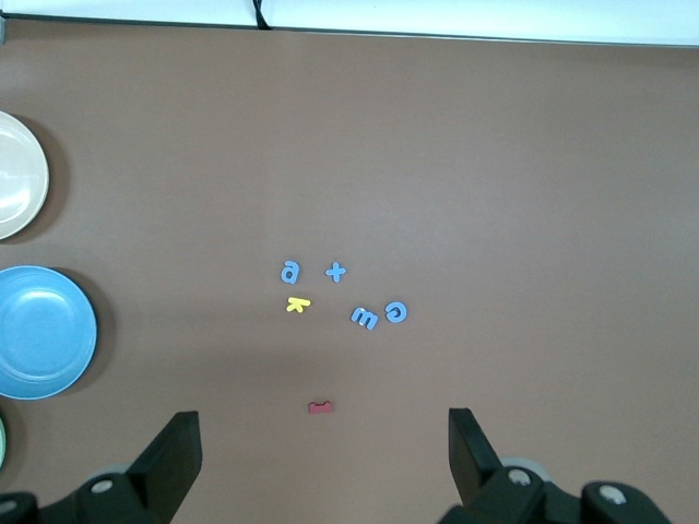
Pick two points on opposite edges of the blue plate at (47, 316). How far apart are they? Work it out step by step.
Physical size ≈ 18.7 cm
Opposite edges: (48, 269), (48, 395)
Size in pixels = 395 - 269 = 126 px
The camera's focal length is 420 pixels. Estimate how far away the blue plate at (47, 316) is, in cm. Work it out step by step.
Distance = focal length × physical size / size in pixels = 420 × 18.7 / 126 = 62.3 cm
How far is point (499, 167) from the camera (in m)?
0.649
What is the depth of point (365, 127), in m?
0.645
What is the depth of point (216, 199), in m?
0.642
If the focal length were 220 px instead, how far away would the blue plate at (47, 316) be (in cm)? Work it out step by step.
Distance = focal length × physical size / size in pixels = 220 × 18.7 / 126 = 32.7 cm
